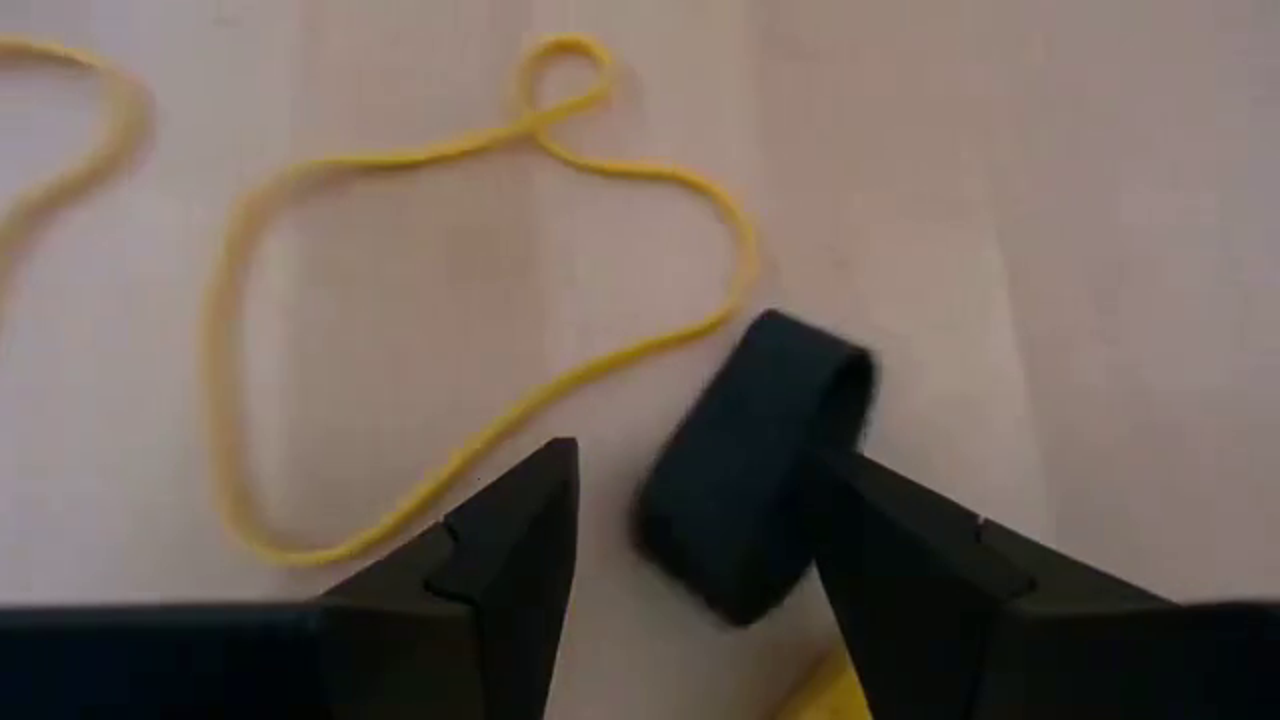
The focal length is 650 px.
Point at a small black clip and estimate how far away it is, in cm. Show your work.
Pixel: (757, 465)
Opposite edges: (686, 589), (837, 337)
Span in the image = √((837 - 686)² + (589 - 337)²) = 294 px
Actual span ≈ 5.1 cm
Depth = focal length · actual span / span in the image = 650 · 5.1 / 294 = 11.3 cm
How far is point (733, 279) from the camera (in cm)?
13.0
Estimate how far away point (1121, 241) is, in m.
0.14
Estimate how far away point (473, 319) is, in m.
0.13
